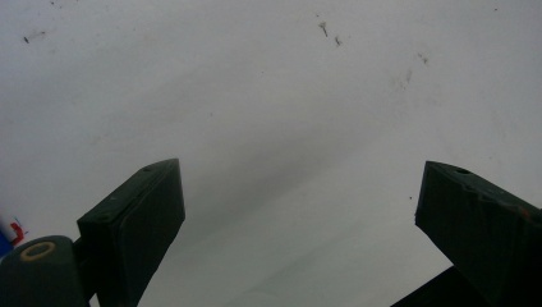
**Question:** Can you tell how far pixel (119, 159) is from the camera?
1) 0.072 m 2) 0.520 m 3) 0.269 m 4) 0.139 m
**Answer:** 4) 0.139 m

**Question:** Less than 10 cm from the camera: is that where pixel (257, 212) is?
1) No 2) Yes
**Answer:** 1) No

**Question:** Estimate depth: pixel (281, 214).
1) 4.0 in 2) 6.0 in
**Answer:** 2) 6.0 in

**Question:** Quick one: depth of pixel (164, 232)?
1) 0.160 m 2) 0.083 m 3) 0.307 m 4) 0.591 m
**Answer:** 2) 0.083 m

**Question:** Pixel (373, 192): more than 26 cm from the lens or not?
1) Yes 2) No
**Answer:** 2) No

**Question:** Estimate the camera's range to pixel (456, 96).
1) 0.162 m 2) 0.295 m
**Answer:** 1) 0.162 m

